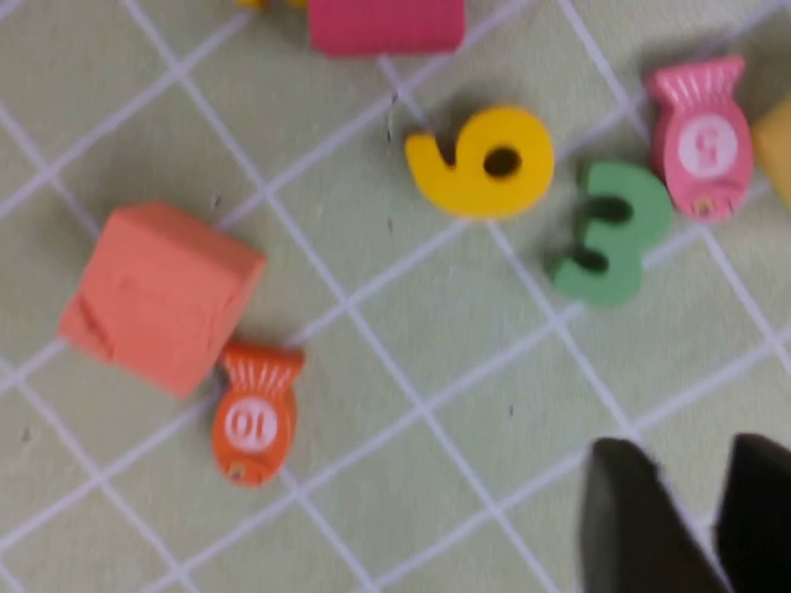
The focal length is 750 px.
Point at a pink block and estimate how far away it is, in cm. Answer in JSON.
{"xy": [386, 25], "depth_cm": 17.3}
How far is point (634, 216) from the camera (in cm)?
20.5
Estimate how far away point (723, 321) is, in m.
0.220
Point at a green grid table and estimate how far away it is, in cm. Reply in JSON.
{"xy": [370, 493], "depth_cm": 23.4}
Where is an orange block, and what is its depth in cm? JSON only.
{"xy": [162, 297], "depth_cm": 18.6}
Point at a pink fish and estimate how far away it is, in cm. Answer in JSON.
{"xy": [702, 135], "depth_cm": 20.0}
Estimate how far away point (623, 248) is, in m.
0.207
